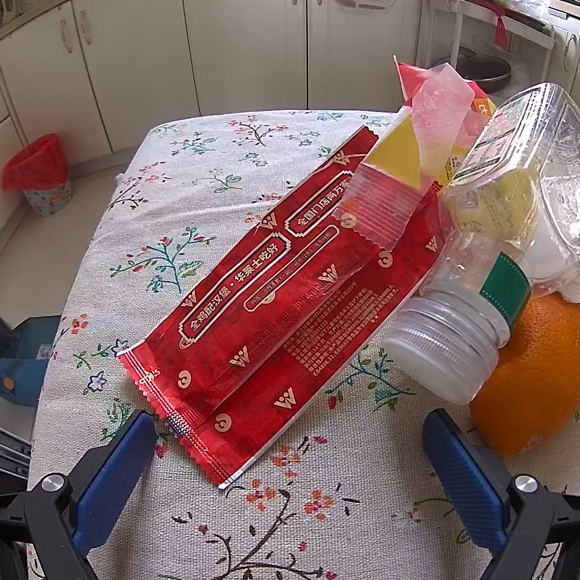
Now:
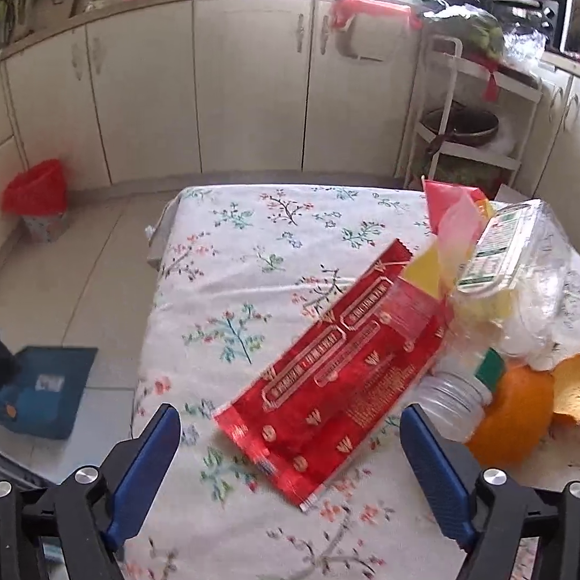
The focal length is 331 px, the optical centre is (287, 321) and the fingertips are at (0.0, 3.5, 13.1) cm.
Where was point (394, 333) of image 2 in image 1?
[363, 241]
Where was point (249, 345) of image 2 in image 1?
[183, 272]
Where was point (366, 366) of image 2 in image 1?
[318, 284]
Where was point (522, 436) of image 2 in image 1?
[557, 396]
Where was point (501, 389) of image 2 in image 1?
[524, 325]
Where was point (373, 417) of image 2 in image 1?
[332, 360]
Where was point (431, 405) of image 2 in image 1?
[415, 341]
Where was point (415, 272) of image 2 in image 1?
[385, 155]
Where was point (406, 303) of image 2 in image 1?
[376, 199]
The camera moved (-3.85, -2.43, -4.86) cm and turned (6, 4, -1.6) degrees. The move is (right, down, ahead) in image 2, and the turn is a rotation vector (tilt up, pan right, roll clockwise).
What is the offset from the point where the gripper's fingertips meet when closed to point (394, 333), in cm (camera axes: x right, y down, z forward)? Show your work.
Match in image 1: (363, 241)
Lens distortion: small
With the camera's turn undone = (363, 241) rotated by (-6, -4, 1.6) degrees = (339, 279)
Shift in x = 339 - 394 = -55 px
Pixels from centre = 339 - 287 = 52 px
Depth = (focal length * move right - pixels from centre * move ahead) / shift = (331 * (-3.85) - 52 * (-4.86)) / (-55) = (-1274.35 - (-252.72)) / (-55) = -1021.63 / (-55) = 18.6 cm
Right of the camera ≈ 6.2 cm
Down from the camera ≈ 0.7 cm
From the fingertips = (right, down, depth) - fingertips = (6.2, 0.7, 18.6) - (0.0, 3.5, 13.1) = (6.2, -2.8, 5.5) cm
Would closing now pinch that exact spot? no
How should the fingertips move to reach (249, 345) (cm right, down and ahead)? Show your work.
Match in image 1: (183, 272)
Lens distortion: small
With the camera's turn undone = (183, 272) rotated by (-6, -4, 1.6) degrees = (159, 303)
Shift in x = 159 - 249 = -90 px
Pixels from centre = 159 - 287 = -128 px
Depth = (focal length * move right - pixels from centre * move ahead) / shift = (331 * (-3.85) - (-128) * (-4.86)) / (-90) = (-1274.35 - 622.08) / (-90) = -1896.43 / (-90) = 21.1 cm
Right of the camera = (x - centre x) * depth / focal length = (249 - 287) * 21.1 / 331 = -2.4 cm
Down from the camera = (y - centre y) * depth / focal length = (345 - 321) * 21.1 / 331 = 1.5 cm
From the fingertips = (right, down, depth) - fingertips = (-2.4, 1.5, 21.1) - (0.0, 3.5, 13.1) = (-2.4, -2.0, 8.0) cm
Would closing now pinch that exact spot? no
